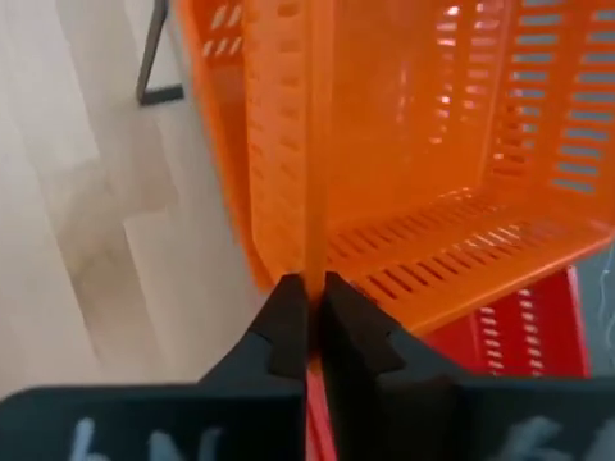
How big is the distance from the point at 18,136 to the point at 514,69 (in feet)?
1.03

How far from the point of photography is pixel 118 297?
1.034ft

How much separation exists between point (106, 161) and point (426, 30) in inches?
9.66

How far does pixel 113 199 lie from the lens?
312mm

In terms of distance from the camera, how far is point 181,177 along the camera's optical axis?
0.34 m

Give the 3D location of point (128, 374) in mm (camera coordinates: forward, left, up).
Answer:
(320, 144, -116)

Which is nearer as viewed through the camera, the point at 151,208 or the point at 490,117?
the point at 490,117

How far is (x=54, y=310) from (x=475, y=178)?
0.30 metres

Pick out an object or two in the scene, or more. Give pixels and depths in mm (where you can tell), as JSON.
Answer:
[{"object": "orange basket", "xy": [422, 142], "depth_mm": 193}, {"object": "red basket", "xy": [524, 336]}]

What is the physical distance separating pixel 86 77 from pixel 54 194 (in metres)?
0.09

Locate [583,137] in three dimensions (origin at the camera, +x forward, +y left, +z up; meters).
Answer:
(0.194, -0.121, 0.041)

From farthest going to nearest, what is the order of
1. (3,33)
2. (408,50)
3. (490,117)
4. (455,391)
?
(3,33) → (490,117) → (408,50) → (455,391)

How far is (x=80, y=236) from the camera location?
0.30m

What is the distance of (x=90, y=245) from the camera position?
305mm

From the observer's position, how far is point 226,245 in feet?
1.17

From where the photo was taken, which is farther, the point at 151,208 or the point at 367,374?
the point at 151,208

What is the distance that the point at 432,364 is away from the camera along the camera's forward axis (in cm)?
6.5

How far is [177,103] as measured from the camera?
0.33 meters
